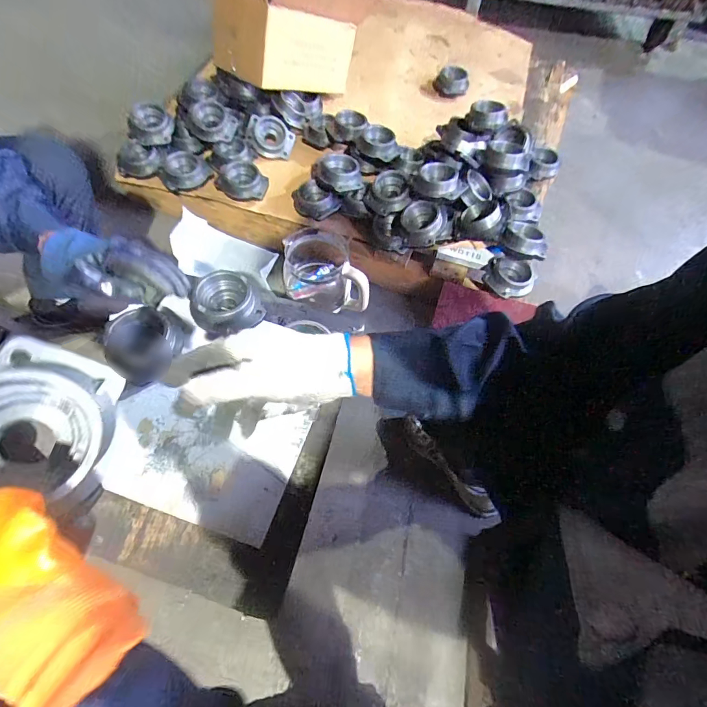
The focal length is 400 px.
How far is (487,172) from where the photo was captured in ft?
2.952

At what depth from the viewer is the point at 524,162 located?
0.897 m

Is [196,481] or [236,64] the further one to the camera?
[236,64]

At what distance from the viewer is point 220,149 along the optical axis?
1067mm

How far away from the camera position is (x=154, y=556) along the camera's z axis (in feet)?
1.554

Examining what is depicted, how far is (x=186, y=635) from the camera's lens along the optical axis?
2.143 ft

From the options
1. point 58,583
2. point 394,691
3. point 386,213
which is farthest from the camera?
point 386,213

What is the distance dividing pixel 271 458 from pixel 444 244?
63.0cm

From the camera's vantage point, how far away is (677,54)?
1.665m

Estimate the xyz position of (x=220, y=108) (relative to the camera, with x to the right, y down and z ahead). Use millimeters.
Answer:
(-346, -641, 1037)

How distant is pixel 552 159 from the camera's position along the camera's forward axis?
41.43 inches

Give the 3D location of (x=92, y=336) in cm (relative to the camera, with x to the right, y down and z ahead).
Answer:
(-63.0, -4.1, 96.4)

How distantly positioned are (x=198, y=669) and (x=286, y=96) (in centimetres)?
128.6

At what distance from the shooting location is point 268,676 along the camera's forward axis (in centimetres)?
65.4

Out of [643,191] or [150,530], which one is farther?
[643,191]

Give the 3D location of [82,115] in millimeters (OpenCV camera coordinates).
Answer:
(-948, -834, 1388)

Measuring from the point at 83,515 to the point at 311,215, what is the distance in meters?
0.830

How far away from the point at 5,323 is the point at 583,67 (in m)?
2.050

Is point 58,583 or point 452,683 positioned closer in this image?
point 58,583

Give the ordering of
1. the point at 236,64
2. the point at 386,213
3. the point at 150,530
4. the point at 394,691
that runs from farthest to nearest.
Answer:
the point at 236,64 → the point at 386,213 → the point at 394,691 → the point at 150,530

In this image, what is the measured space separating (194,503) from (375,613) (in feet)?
1.316

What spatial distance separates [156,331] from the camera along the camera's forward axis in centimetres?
58.1

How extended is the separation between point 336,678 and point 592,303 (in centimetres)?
68.0
